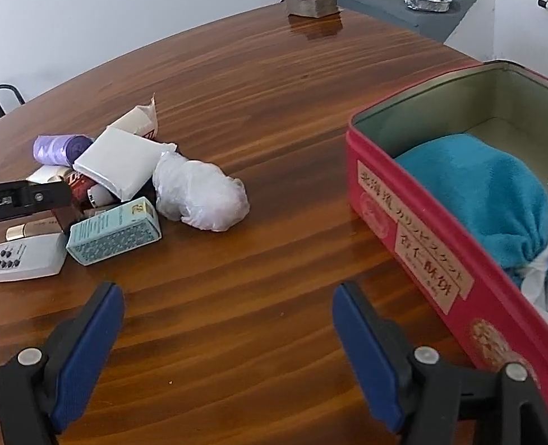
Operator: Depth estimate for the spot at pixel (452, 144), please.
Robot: 17.9 centimeters
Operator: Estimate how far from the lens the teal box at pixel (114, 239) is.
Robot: 21.6 centimeters
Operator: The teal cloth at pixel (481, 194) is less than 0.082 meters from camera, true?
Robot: nope
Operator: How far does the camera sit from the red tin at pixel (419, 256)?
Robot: 15.8 centimeters
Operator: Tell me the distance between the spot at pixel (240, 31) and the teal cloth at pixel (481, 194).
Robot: 56.1 centimeters
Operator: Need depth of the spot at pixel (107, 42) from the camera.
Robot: 153.3 centimeters
